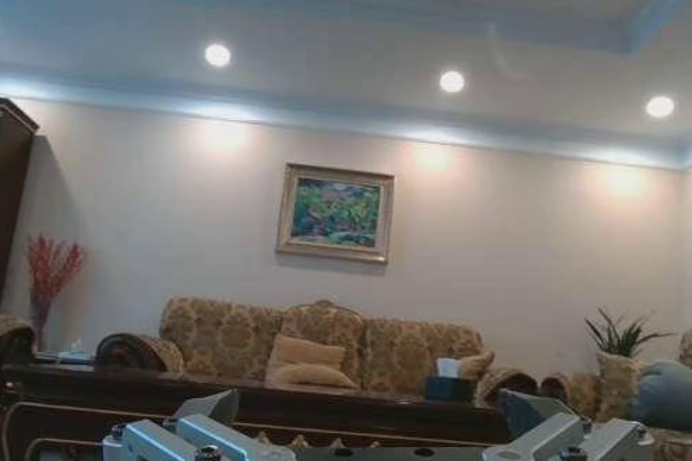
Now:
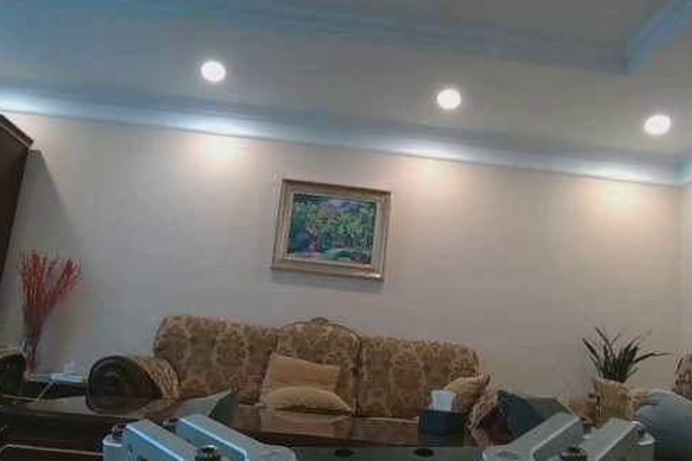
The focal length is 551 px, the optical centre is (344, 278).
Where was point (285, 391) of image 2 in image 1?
[290, 370]
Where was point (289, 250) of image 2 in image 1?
[293, 234]
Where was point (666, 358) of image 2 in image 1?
[669, 337]
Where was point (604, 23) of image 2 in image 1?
[607, 1]
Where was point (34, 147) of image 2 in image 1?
[39, 132]
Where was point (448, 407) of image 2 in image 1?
[454, 373]
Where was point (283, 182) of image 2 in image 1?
[288, 166]
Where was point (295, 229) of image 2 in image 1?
[299, 213]
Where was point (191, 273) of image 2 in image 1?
[196, 256]
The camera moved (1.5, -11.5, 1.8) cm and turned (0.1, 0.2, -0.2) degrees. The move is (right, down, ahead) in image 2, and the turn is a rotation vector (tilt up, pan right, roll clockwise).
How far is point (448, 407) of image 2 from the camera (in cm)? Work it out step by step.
In image 1: (454, 373)
Lens distortion: small
With the camera's turn undone = (454, 373) rotated by (-0.1, -0.2, 0.2) degrees = (452, 374)
Disparity in y = 374 - 407 = -33 px
Pixels from centre = 374 - 278 = 96 px
Depth = (focal length × move down - pixels from centre × move ahead) / disparity = (551 × (-11.5) - 96 × 1.8) / (-33) = (-6336.5 - 172.8) / (-33) = -6509.3 / (-33) = 197.3 cm
